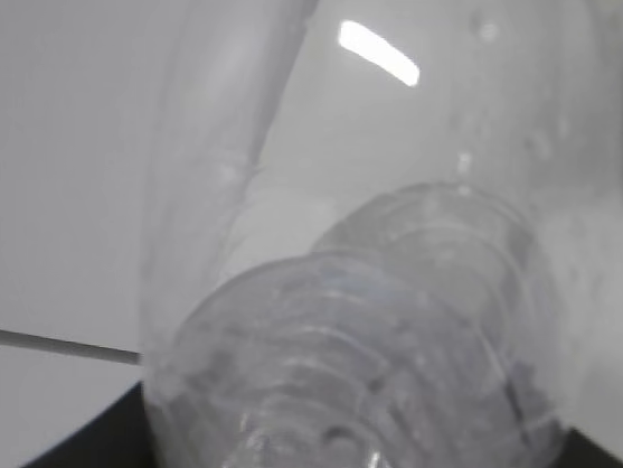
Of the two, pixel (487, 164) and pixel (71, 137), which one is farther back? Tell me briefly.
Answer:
Pixel (71, 137).
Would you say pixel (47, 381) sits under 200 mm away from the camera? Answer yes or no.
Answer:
No.
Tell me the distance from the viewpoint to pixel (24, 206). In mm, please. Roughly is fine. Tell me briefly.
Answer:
It's 315 mm away.
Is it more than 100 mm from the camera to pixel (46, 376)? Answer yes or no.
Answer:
Yes.
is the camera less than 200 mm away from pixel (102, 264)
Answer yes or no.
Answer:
No.
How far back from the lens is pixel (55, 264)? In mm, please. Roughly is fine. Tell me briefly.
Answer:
The depth is 328 mm.
